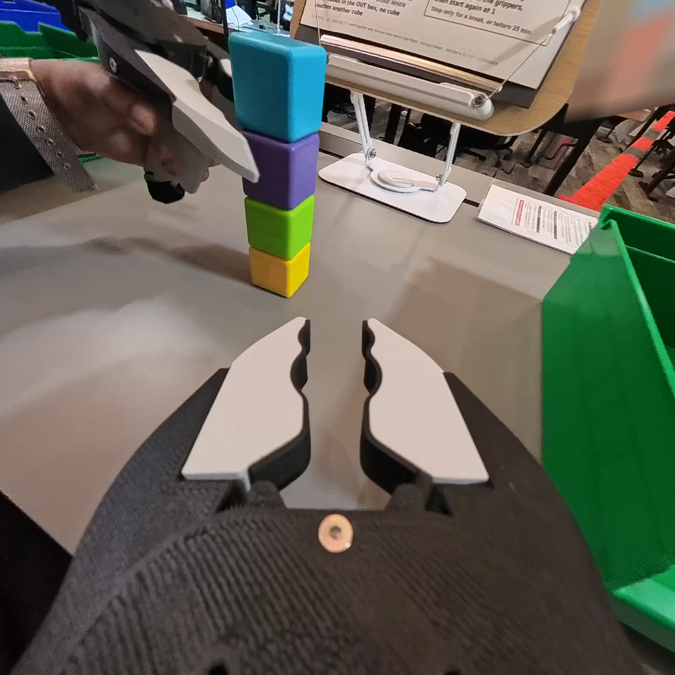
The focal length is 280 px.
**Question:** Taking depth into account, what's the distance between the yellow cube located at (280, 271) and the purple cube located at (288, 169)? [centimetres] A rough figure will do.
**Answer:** I'd say 8 centimetres.

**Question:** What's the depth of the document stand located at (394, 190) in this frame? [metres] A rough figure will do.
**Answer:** Estimated at 0.45 metres.

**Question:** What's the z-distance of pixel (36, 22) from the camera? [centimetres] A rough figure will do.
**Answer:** 52 centimetres.

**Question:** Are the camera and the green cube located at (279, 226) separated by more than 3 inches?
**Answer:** Yes

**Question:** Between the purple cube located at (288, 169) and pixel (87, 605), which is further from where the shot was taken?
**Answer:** It's the purple cube located at (288, 169).

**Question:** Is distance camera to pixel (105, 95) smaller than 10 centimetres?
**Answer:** No

